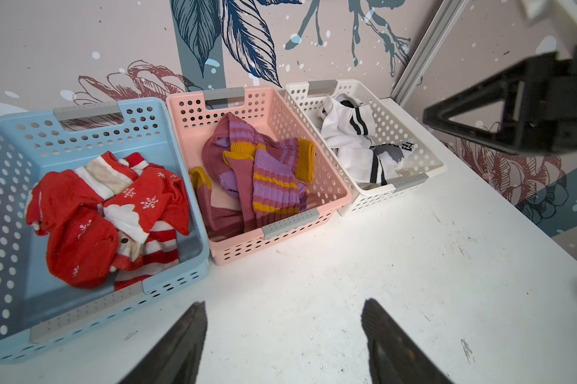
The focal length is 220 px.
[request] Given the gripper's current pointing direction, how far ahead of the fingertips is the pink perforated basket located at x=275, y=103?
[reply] 42.1 centimeters
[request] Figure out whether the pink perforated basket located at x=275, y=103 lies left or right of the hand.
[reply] Left
